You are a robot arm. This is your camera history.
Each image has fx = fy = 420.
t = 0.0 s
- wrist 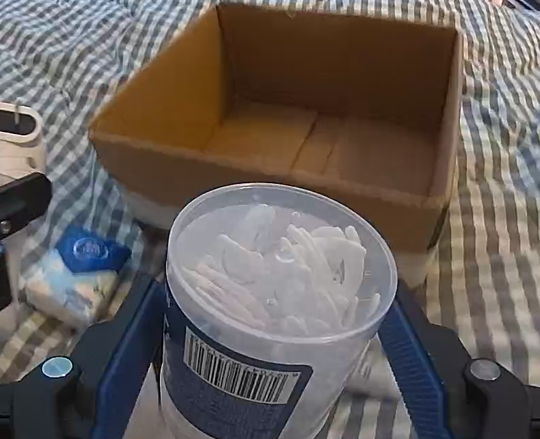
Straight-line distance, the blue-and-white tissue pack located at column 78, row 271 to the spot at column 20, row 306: 5 centimetres.
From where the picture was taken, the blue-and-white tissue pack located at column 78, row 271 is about 27 centimetres away.
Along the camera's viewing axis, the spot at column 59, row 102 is 39 centimetres out.
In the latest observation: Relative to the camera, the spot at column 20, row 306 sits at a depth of 25 centimetres.
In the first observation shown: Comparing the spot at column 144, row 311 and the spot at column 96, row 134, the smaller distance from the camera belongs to the spot at column 144, row 311.
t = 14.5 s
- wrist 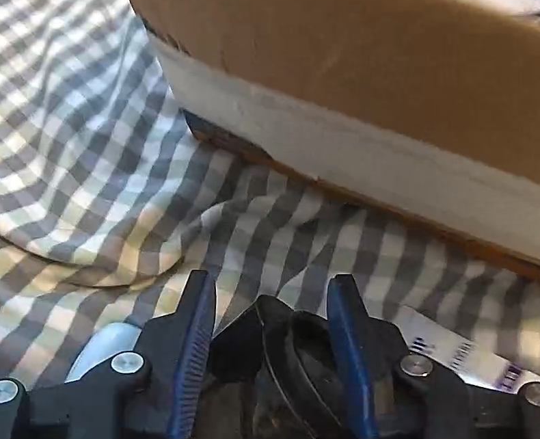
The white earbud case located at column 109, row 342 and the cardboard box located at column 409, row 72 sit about 13 centimetres from each other.
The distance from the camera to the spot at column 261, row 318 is 12 centimetres.
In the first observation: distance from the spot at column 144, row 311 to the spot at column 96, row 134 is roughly 18 centimetres
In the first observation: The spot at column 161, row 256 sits 32 centimetres from the camera.
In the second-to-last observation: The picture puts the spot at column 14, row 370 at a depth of 22 centimetres.
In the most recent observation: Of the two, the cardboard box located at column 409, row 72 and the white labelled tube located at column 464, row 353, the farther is the white labelled tube.
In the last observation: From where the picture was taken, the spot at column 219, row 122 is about 17 centimetres away.
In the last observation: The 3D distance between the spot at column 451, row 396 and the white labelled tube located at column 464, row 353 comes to 8 centimetres.
